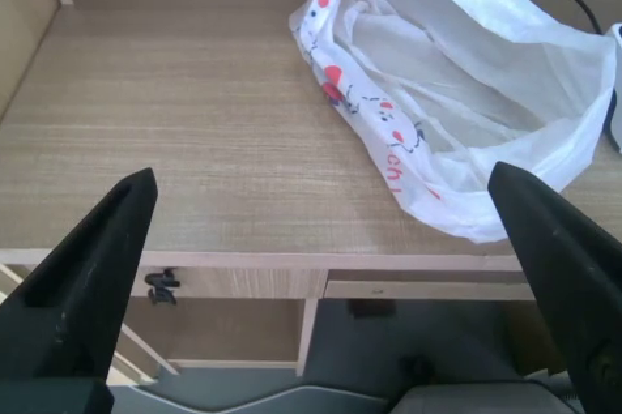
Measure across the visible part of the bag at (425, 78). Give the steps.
Real size ≈ 28.7 cm
Endpoints: (301, 8), (584, 169)
Size in the image = √((584 − 301)² + (169 − 8)²) = 326 px
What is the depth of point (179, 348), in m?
0.85
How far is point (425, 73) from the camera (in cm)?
44.3
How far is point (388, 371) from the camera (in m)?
0.96
